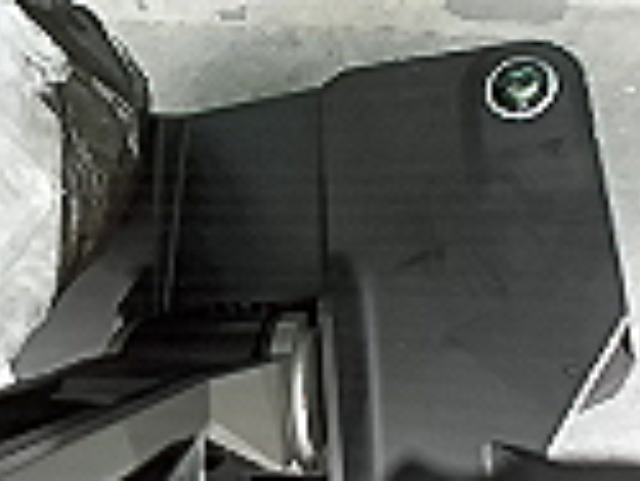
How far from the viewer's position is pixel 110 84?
0.372m

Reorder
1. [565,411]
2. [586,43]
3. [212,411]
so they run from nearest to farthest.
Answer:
[212,411] → [565,411] → [586,43]

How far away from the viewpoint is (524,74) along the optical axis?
0.397 meters

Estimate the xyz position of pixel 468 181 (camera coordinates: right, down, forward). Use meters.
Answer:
(0.124, -0.050, 0.402)

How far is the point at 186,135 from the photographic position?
0.497 meters

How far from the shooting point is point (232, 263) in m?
0.458

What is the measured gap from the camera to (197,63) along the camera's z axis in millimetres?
799

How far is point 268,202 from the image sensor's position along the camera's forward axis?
0.461 meters

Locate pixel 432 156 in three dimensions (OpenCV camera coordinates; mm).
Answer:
(96, -73, 410)

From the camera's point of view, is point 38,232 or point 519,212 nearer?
point 38,232

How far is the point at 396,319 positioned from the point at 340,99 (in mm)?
206

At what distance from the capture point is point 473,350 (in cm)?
38.8

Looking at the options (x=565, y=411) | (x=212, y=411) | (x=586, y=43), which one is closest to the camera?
(x=212, y=411)

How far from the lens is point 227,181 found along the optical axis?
482mm

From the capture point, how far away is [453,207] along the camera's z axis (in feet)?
1.321

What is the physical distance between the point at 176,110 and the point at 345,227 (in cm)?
52.5

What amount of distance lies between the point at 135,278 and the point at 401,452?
31.4 centimetres

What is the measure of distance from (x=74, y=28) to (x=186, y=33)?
0.489 m

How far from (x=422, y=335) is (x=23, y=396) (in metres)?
0.291

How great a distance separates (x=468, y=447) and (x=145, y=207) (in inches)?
15.26

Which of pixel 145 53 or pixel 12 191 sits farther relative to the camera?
pixel 145 53

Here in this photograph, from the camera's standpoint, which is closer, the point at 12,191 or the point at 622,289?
the point at 12,191

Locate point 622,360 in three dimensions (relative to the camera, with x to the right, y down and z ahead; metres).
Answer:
(0.224, 0.090, 0.365)
